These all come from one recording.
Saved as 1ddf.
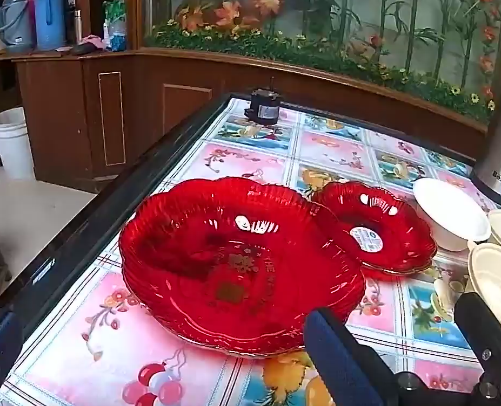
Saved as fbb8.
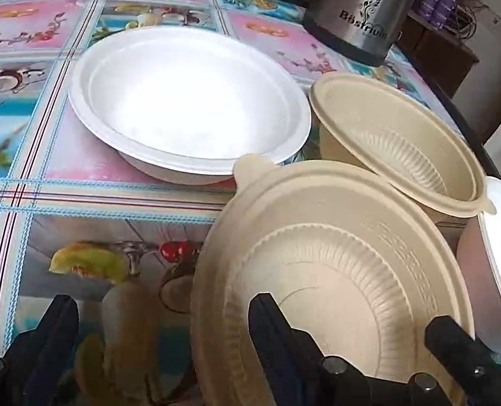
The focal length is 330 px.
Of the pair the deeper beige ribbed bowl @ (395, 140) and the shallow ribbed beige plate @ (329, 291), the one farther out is the deeper beige ribbed bowl.
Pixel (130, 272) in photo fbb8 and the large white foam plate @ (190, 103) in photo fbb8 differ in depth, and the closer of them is pixel (130, 272) in photo fbb8.
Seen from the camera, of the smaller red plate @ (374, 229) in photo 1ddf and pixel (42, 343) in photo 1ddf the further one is the smaller red plate @ (374, 229) in photo 1ddf.
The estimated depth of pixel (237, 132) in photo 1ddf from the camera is 0.57 m.
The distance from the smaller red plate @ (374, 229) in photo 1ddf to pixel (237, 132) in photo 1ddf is 0.29 m.
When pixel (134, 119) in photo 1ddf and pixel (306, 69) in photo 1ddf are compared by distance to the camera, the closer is pixel (306, 69) in photo 1ddf.
